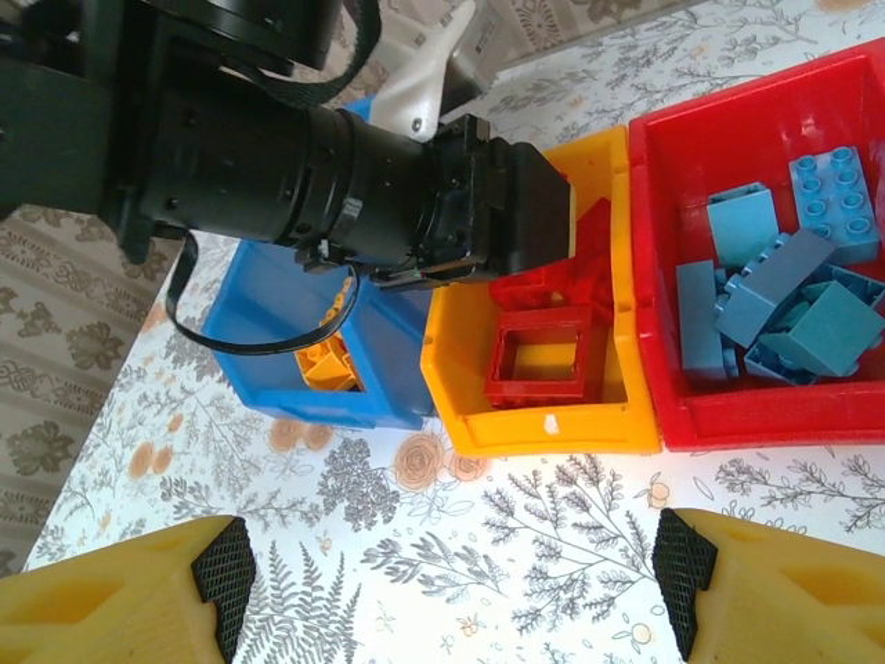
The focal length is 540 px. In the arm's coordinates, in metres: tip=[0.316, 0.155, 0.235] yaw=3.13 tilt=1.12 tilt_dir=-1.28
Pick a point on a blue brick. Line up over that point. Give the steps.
Blue brick: at (741, 215)
Spot straight below the gripper: (701, 632)
Gap right in the image: about 0.080 m
Gap up in the image: about 0.191 m
Image right, in the arm's axes = (cos(yaw), sin(yaw)) = (cos(3.13), sin(3.13)) = (-1.000, 0.012)
Image up, in the arm's axes = (-sin(yaw), cos(yaw)) = (-0.012, -1.000)
Move = gap right * image right + gap up * image up = 0.080 * (-1.000, 0.012) + 0.191 * (-0.012, -1.000) = (-0.082, -0.190) m
New position = tip + move = (0.316, 0.155) + (-0.082, -0.190) = (0.234, -0.035) m
Distance to move = sqrt((-0.082)^2 + (-0.190)^2) = 0.207 m
Lined up to begin with (within 0.02 m)? 0.207 >= 0.02, so no
